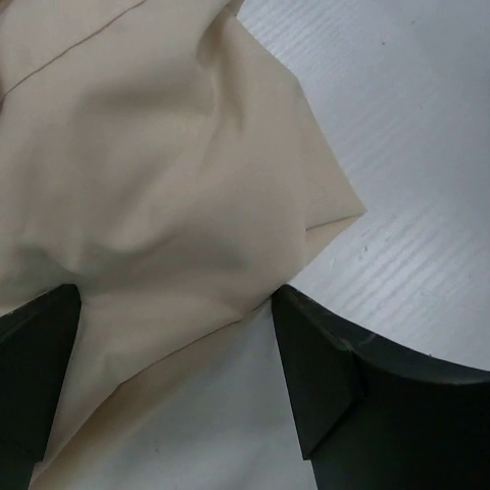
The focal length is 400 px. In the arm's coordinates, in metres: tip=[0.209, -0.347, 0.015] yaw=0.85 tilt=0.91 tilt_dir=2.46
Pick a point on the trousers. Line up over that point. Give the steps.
Trousers: at (153, 184)
Where the gripper would land: (180, 294)
Gap right in the image ~ -0.008 m
Gap up in the image ~ 0.037 m
Image right, in the arm's axes = (cos(yaw), sin(yaw)) = (cos(0.85), sin(0.85)) = (0.660, 0.751)
Image up, in the arm's axes = (-sin(yaw), cos(yaw)) = (-0.751, 0.660)
Move = gap right * image right + gap up * image up = -0.008 * (0.660, 0.751) + 0.037 * (-0.751, 0.660) = (-0.033, 0.018) m
Goal = tip + move = (0.209, -0.347) + (-0.033, 0.018) = (0.176, -0.329) m
Length of the move = sqrt((-0.033)**2 + 0.018**2) = 0.038 m
Lined up to begin with (within 0.02 m)? 0.038 >= 0.02, so no
